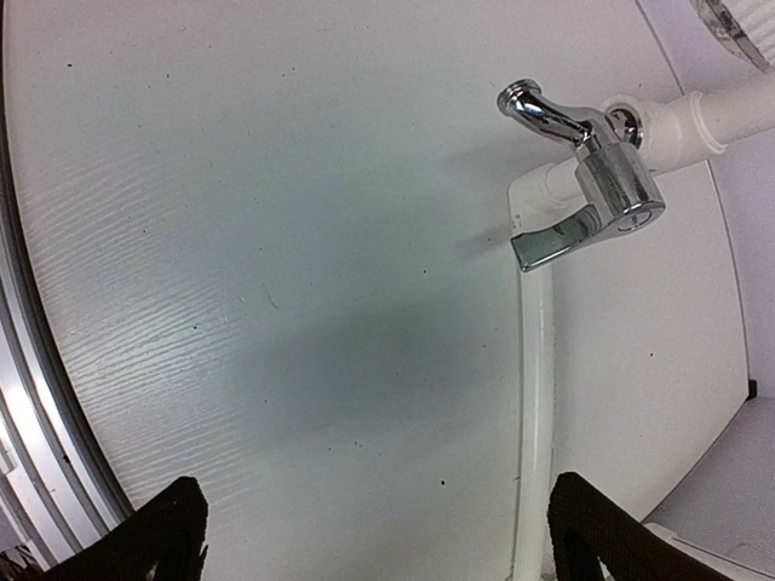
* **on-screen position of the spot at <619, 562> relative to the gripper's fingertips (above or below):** below
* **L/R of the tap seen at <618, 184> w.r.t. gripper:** right
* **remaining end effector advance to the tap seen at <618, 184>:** 7.7 cm
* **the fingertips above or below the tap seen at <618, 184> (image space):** below
